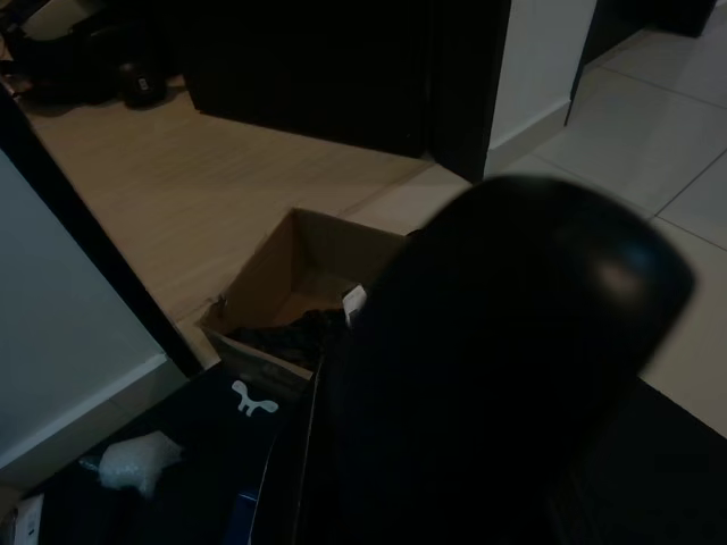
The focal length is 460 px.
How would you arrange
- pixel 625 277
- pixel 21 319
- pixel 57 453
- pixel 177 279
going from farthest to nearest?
pixel 177 279
pixel 57 453
pixel 21 319
pixel 625 277

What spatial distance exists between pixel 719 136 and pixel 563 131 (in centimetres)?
34.5

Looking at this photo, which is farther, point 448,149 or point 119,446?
point 448,149

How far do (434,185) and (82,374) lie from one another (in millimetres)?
758

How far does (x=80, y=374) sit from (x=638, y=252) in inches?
27.45

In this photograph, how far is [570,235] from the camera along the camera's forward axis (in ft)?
0.229

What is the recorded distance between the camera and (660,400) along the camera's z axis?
668 mm

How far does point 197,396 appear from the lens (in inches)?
28.30

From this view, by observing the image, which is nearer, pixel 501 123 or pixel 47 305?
pixel 47 305

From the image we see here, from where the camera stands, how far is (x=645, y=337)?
0.074 metres

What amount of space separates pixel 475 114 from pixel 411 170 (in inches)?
8.02

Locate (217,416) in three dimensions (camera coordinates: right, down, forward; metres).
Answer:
(-0.216, 0.215, 0.695)

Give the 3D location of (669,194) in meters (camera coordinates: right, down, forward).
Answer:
(0.648, -0.167, 0.956)

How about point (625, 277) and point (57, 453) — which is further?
point (57, 453)

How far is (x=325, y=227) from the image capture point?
76.1cm

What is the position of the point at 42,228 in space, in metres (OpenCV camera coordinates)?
(-0.334, -0.048, 0.482)

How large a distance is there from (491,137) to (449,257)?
3.179ft

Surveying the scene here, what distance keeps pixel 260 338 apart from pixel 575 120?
0.969m

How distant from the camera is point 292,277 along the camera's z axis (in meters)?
0.824

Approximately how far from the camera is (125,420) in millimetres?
692

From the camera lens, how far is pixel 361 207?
1.003 meters

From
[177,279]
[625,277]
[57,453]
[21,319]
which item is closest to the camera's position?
[625,277]

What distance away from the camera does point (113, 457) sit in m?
0.610
